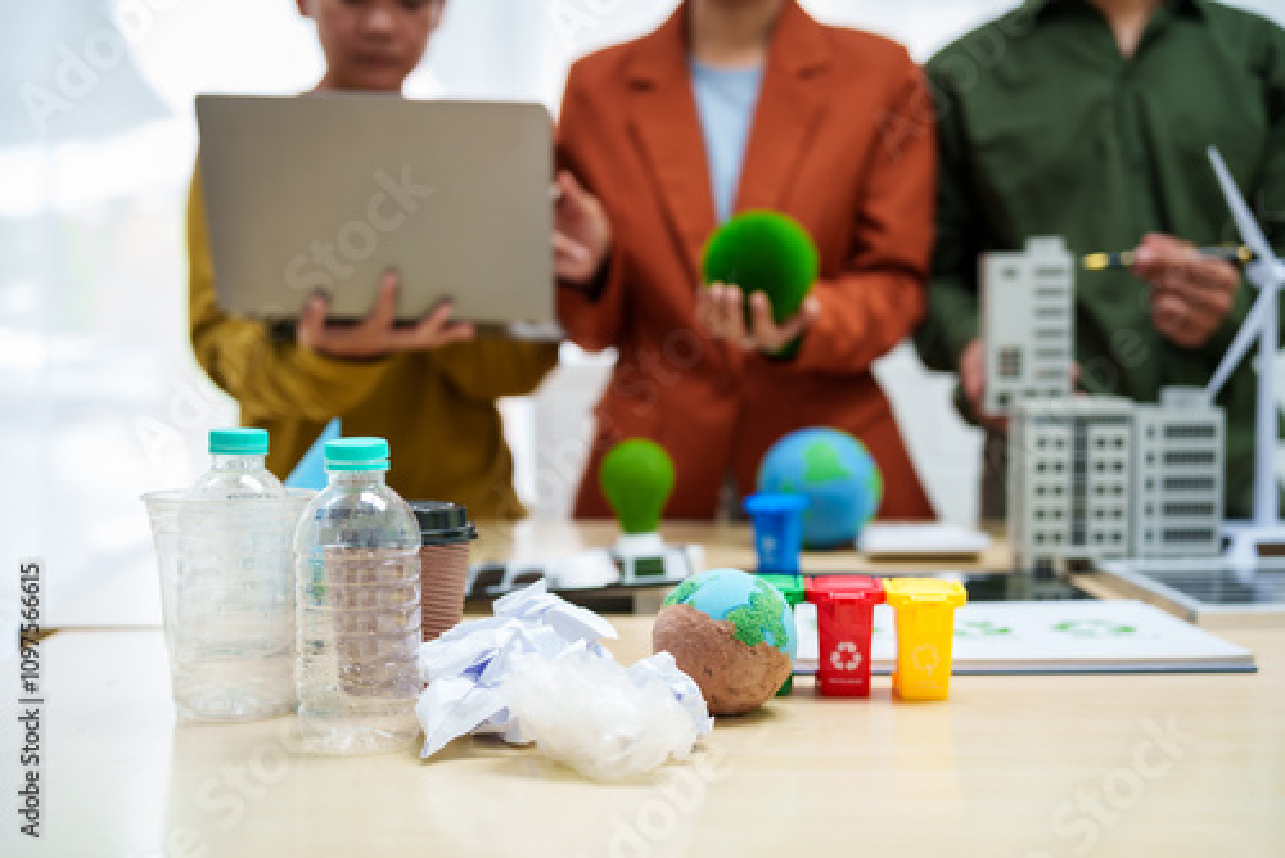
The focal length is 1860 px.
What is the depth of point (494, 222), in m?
1.54
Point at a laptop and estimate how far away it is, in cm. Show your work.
Pixel: (381, 206)
Edges: (204, 186), (551, 224)
Span in pixels = sqrt((551 - 204)**2 + (224 - 186)**2) = 349 px
Physical span ~ 29.1 cm
Distance from the camera = focal length * physical span / span in pixels = 1860 * 29.1 / 349 = 155.1 cm
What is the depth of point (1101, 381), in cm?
188.2
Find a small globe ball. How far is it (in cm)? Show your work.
Pixel: (728, 638)
Edges: (684, 581), (772, 694)
Span in pixels = sqrt((772 - 684)**2 + (694 - 581)**2) = 143 px
Physical span ~ 8.0 cm
Distance from the camera = focal length * physical span / span in pixels = 1860 * 8.0 / 143 = 104.1 cm
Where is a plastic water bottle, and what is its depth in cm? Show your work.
Pixel: (358, 607)
Edges: (358, 437), (358, 751)
Span in pixels = 751 - 437 = 314 px
Physical span ~ 17.4 cm
Distance from the camera = focal length * physical span / span in pixels = 1860 * 17.4 / 314 = 103.1 cm
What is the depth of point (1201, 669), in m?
1.17
